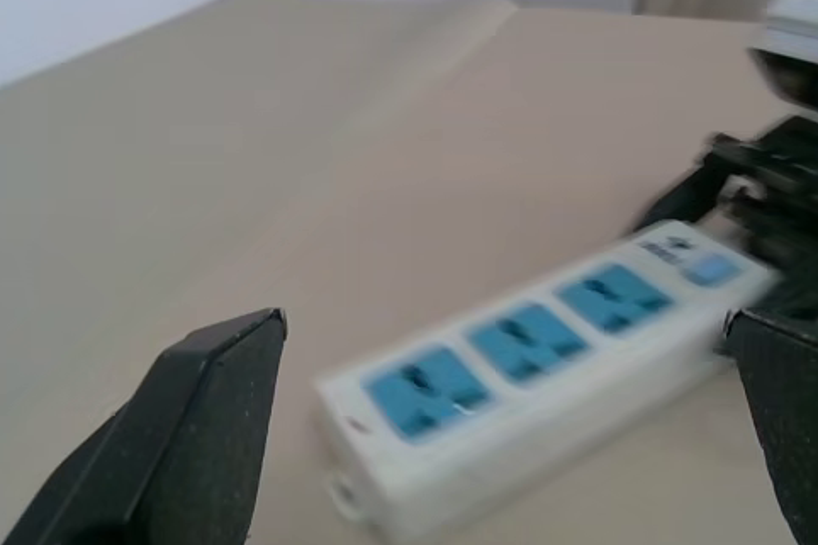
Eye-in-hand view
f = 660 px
[request] If the robot clears objects from right to left in the image, which does it pick first, the power strip or the blue switch?
[reply] the blue switch
[request] If you cut the photo vertically between the blue switch and the power strip, would the power strip be on the right-hand piece?
[reply] no
